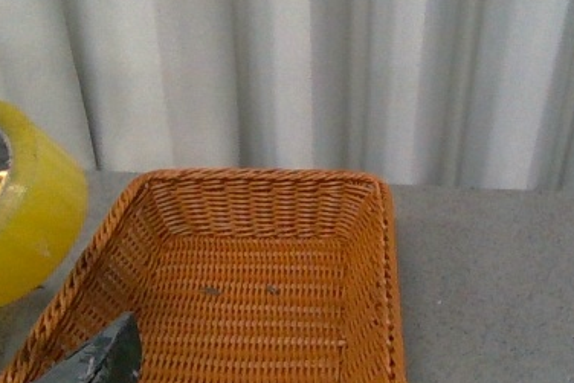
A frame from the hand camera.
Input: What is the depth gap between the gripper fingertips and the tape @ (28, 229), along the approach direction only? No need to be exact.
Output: 0.19 m
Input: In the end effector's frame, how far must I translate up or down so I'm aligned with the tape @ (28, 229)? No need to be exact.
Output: Down: 0.10 m
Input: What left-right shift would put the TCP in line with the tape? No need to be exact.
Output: Left: 0.17 m
